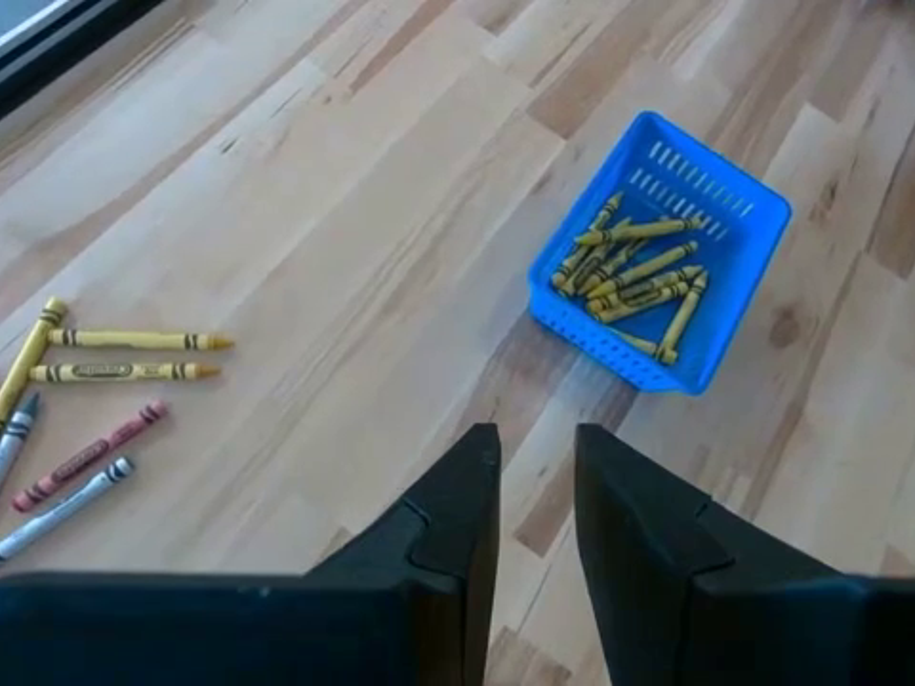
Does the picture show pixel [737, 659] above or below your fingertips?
Below.
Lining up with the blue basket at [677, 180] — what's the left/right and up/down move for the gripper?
4.6 inches to the right; 0.8 inches up.
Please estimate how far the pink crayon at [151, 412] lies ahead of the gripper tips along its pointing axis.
Around 7.7 inches.
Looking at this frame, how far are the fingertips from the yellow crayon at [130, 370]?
Around 11.6 inches.
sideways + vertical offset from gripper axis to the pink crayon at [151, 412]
7.3 inches to the left; 3.4 inches down.
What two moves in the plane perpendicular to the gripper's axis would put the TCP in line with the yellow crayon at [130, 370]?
7.9 inches to the left; 2.7 inches down.
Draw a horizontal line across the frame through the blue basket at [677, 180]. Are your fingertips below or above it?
Below.
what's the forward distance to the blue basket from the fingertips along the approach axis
Around 12.8 inches.
